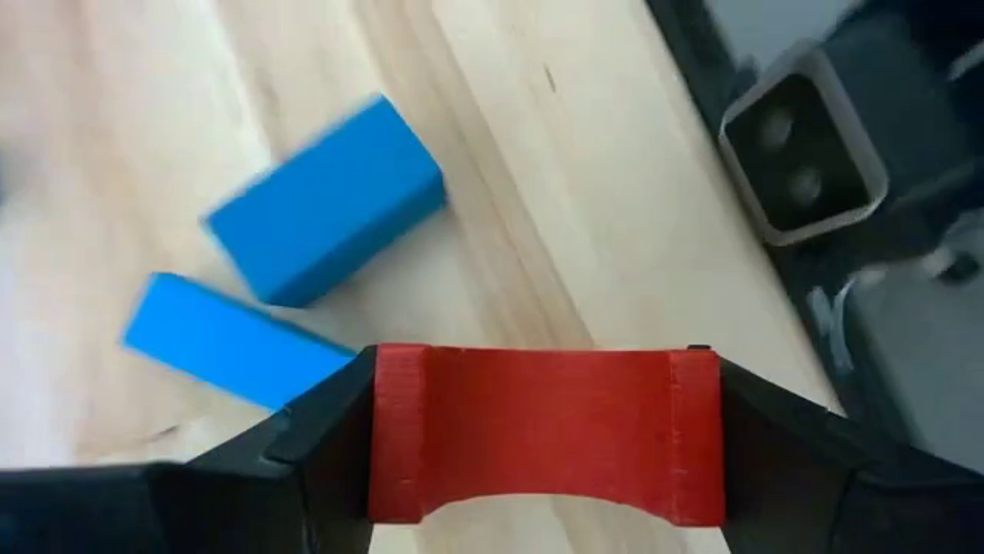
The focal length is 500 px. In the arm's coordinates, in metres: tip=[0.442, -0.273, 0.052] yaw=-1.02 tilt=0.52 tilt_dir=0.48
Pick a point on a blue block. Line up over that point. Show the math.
Blue block: pixel (357, 190)
Where the gripper would land: (542, 368)
Gap right in the picture ≈ -0.048 m
Gap up in the picture ≈ 0.048 m
Picture right, in the arm's axes = (cos(yaw), sin(yaw)) = (cos(-1.02), sin(-1.02)) = (0.523, -0.852)
Picture up, in the arm's axes = (-sin(yaw), cos(yaw)) = (0.852, 0.523)
Move = gap right × picture right + gap up × picture up = -0.048 × (0.523, -0.852) + 0.048 × (0.852, 0.523) = (0.016, 0.066) m
Goal = tip + move = (0.442, -0.273) + (0.016, 0.066) = (0.458, -0.207) m
Distance to move = √(0.016² + 0.066²) = 0.068 m
Lined up to begin with (within 0.02 m)? 0.068 ≥ 0.02, so no
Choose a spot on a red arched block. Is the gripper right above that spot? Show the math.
Red arched block: pixel (586, 423)
Where the gripper would land: (542, 368)
Gap right in the picture ≈ 0.005 m
Gap up in the picture ≈ -0.010 m
Picture right, in the arm's axes = (cos(yaw), sin(yaw)) = (cos(-1.02), sin(-1.02)) = (0.523, -0.852)
Picture up, in the arm's axes = (-sin(yaw), cos(yaw)) = (0.852, 0.523)
Move = gap right × picture right + gap up × picture up = 0.005 × (0.523, -0.852) + (-0.010) × (0.852, 0.523) = (-0.006, -0.009) m
Goal = tip + move = (0.442, -0.273) + (-0.006, -0.009) = (0.436, -0.282) m
Distance to move = √((-0.006)² + (-0.009)²) = 0.011 m
Lined up (within 0.02 m)? 0.011 < 0.02, so yes
